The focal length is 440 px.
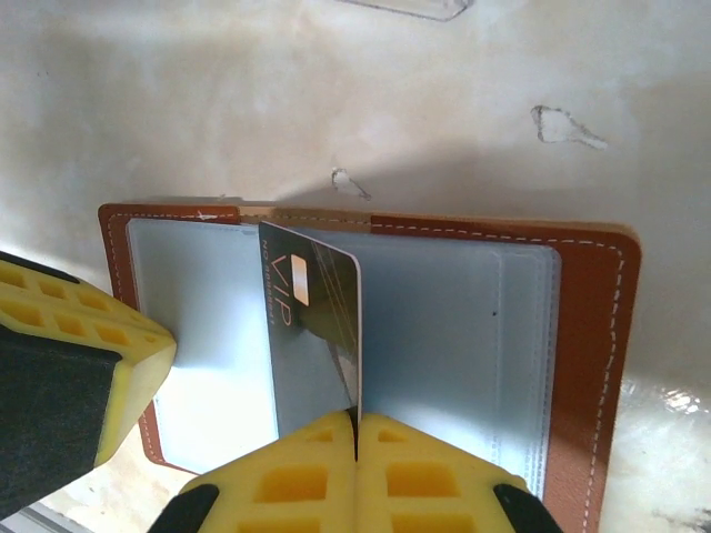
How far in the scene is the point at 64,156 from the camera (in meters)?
0.155

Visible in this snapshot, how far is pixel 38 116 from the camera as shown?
0.506 feet

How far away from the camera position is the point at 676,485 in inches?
4.13

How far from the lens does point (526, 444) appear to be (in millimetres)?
114

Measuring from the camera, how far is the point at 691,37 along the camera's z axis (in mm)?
82

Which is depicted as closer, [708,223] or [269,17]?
[708,223]

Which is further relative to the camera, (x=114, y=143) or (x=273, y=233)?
(x=114, y=143)

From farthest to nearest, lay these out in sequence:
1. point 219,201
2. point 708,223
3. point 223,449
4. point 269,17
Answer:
point 223,449 → point 219,201 → point 269,17 → point 708,223

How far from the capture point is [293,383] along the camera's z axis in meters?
0.128

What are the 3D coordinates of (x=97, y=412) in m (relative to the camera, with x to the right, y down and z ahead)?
(-0.067, 0.037, 0.112)

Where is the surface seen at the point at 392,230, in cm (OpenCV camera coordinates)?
(0.9, -1.0, 11.2)

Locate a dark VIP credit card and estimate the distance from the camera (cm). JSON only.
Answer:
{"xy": [317, 334], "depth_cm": 11.2}

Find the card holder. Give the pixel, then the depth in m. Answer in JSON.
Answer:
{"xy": [589, 322], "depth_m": 0.100}

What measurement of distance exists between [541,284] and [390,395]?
5.2cm

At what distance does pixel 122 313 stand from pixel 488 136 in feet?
0.396

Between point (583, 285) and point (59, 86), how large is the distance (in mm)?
172

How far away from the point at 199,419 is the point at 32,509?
0.169 metres

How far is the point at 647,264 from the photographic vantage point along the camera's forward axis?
0.095 m

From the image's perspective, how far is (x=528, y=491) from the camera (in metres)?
0.062
